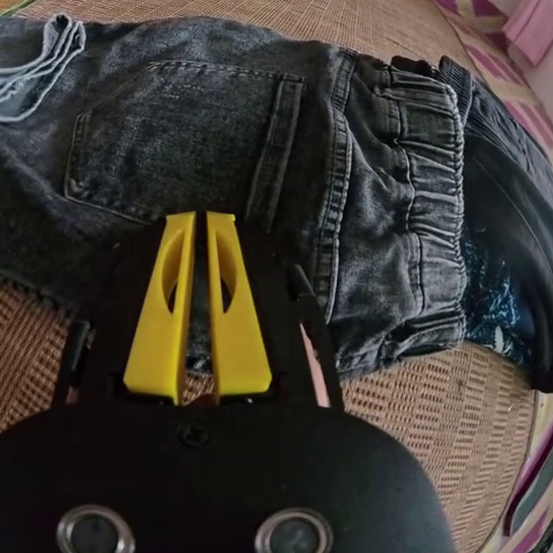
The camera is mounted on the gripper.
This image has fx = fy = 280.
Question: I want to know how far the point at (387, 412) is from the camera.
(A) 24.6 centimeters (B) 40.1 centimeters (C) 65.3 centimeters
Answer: (A)

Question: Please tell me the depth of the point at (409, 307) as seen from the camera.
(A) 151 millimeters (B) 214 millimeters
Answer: (B)

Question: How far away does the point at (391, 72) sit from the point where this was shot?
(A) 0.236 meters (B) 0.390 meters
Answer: (A)

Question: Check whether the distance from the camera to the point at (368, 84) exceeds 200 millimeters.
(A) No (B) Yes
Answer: (B)

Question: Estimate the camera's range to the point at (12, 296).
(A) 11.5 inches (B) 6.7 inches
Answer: (B)

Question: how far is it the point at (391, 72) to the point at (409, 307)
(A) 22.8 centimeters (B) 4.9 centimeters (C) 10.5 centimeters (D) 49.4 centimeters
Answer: (A)

